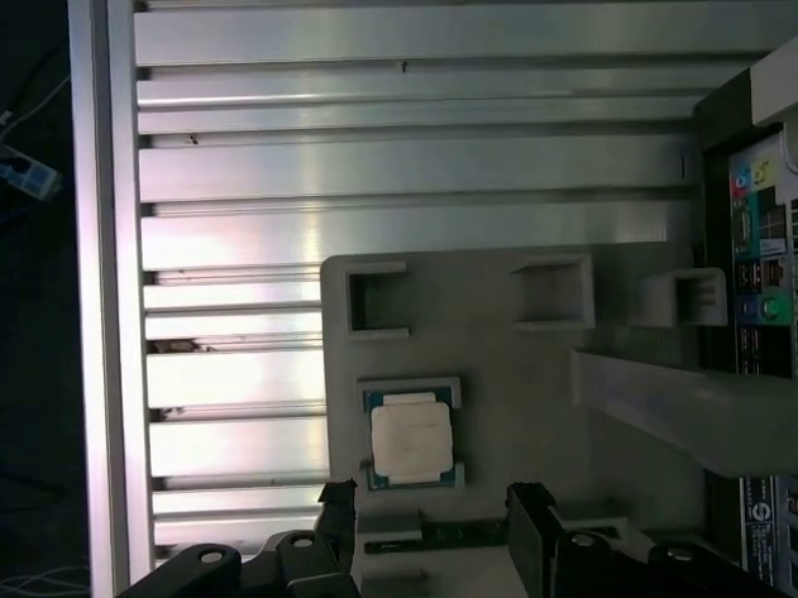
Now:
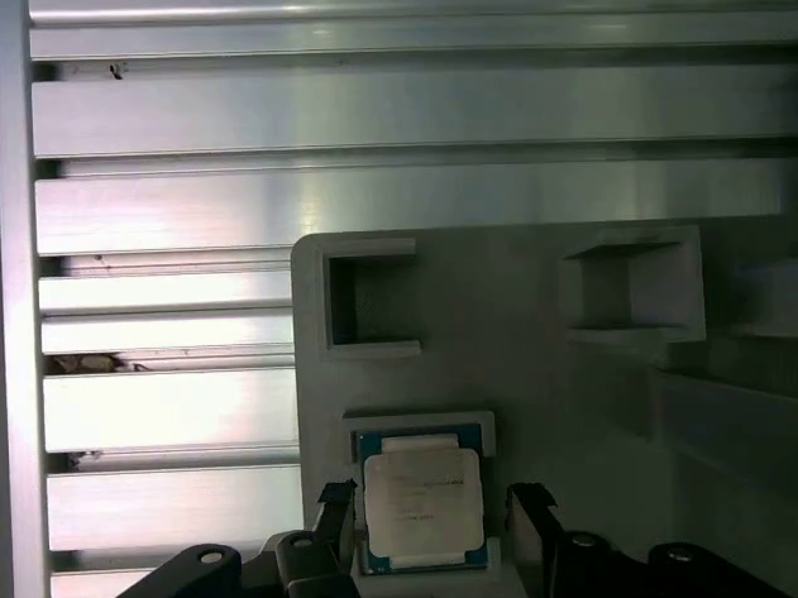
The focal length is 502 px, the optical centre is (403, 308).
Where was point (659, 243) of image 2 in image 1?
[566, 263]
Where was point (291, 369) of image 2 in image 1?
[320, 350]
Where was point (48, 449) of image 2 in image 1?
[150, 406]
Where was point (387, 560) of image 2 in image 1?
[387, 478]
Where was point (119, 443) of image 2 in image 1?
[197, 402]
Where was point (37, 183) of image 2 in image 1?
[142, 220]
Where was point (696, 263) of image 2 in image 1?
[588, 277]
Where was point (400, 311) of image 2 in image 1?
[395, 309]
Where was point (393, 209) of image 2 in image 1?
[390, 237]
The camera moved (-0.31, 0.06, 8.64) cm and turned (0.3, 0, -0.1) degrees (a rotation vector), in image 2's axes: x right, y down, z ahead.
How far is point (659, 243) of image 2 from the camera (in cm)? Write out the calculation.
Same point in image 1: (566, 263)
Lens distortion: small
Without the rotation = (566, 263) rotated by (-0.3, 0, 0.1) degrees = (566, 266)
Disparity in x = 566 − 659 = -93 px
Pixels from centre = 566 − 403 = 163 px
Depth = (focal length × move right − pixels from centre × move ahead) ÷ disparity = (502 × (-0.31) − 163 × 8.64) ÷ (-93) = (-155.62 − 1408.32) ÷ (-93) = -1563.94 ÷ (-93) = 16.8 cm
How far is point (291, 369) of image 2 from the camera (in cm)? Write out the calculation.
Same point in image 1: (320, 350)
Lens distortion: small
Without the rotation = (320, 350) rotated by (-0.3, 0, 0.1) degrees = (320, 353)
Disparity in x = 320 − 291 = 29 px
Pixels from centre = 320 − 403 = -83 px
Depth = (focal length × move right − pixels from centre × move ahead) ÷ disparity = (502 × (-0.31) − (-83) × 8.64) ÷ 29 = (-155.62 − (-717.12)) ÷ 29 = 561.5 ÷ 29 = 19.4 cm
